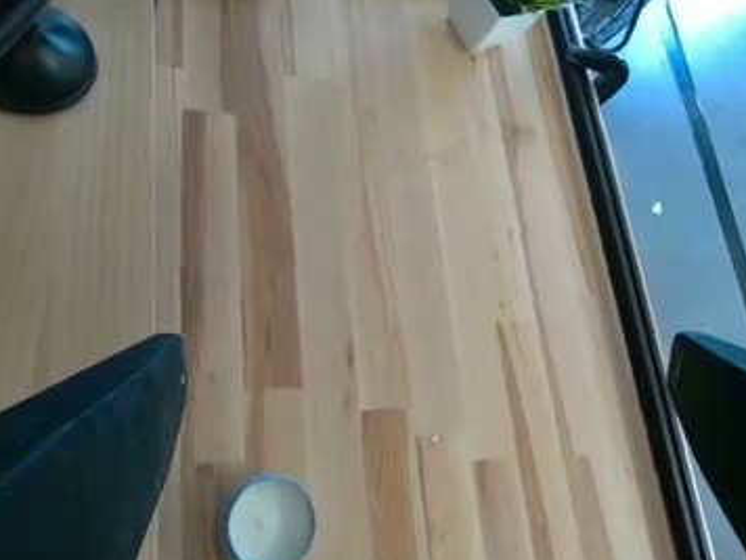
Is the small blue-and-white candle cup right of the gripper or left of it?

left

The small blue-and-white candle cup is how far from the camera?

~17.2 in

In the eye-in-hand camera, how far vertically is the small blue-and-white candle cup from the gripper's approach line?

10.8 in down

